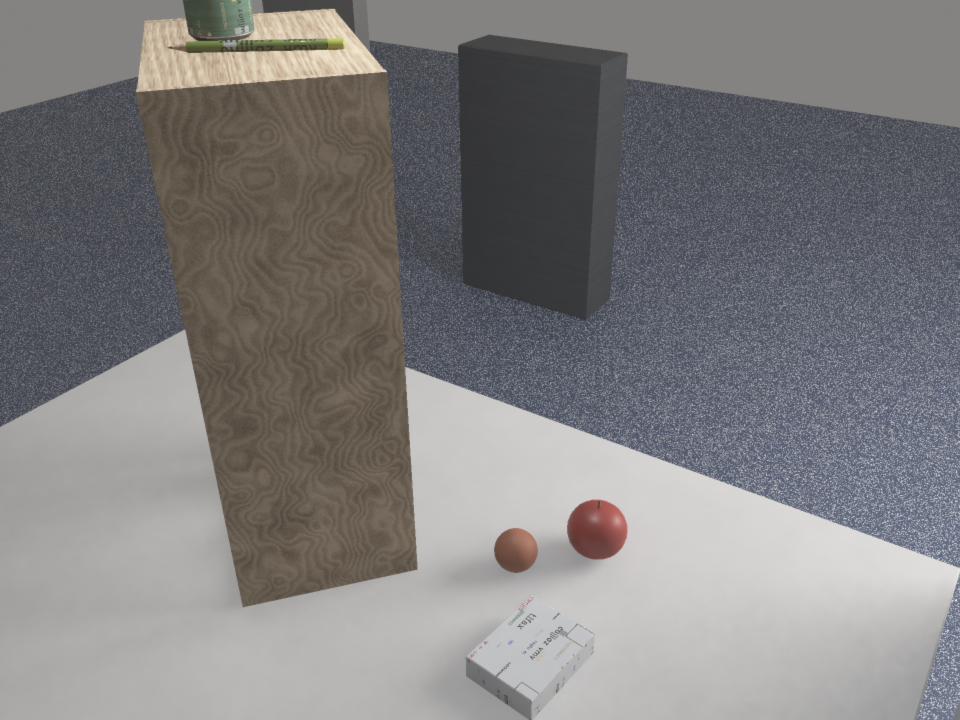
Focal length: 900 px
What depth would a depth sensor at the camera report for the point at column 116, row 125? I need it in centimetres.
Approximately 472.2 cm.
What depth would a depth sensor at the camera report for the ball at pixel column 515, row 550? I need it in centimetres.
Approximately 85.7 cm.
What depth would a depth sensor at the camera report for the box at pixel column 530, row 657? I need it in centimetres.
Approximately 76.2 cm.
